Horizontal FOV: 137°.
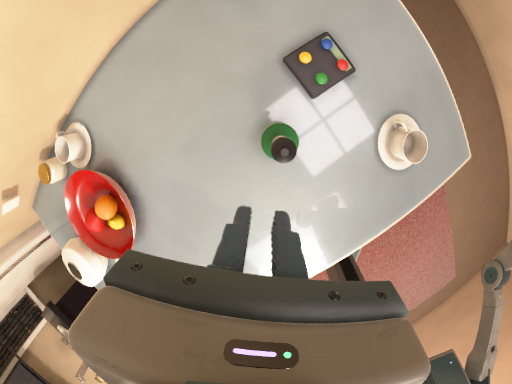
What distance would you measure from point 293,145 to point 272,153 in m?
0.041

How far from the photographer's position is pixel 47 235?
99.7cm

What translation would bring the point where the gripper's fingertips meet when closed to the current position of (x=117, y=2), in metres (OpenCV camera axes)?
(-0.378, -0.532, 0.166)

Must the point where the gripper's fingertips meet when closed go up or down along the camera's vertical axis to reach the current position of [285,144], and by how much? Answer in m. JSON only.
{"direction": "up", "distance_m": 0.105}

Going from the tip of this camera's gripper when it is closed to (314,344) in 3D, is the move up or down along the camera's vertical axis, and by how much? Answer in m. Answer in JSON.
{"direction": "down", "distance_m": 0.020}

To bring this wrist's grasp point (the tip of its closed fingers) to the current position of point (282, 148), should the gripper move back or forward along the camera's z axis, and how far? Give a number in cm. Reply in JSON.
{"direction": "forward", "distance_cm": 20.5}

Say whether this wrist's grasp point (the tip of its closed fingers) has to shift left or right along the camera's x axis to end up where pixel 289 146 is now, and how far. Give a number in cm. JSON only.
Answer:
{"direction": "right", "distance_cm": 5.5}

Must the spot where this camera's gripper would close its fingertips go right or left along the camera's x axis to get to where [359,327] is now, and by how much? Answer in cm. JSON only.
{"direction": "right", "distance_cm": 2.8}

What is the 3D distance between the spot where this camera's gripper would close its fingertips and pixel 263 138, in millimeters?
353

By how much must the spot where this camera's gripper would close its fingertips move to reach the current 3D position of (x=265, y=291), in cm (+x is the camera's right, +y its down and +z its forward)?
(-0.1, 1.2, -9.6)

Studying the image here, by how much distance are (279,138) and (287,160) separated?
1.69 inches

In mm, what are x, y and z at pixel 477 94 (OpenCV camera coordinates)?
(2047, -901, 1065)

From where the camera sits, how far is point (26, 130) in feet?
1.321

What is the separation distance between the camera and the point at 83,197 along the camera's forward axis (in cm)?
66.7

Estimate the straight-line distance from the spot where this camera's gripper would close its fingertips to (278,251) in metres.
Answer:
0.053

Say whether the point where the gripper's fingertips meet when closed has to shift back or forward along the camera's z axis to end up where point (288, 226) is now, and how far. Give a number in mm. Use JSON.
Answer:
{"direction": "back", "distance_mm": 25}

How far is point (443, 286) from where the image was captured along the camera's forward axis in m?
1.834

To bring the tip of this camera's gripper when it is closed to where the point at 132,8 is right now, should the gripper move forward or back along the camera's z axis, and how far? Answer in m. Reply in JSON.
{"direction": "forward", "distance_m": 0.229}

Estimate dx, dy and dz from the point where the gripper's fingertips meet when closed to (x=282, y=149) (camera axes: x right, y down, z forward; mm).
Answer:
(41, -94, 200)
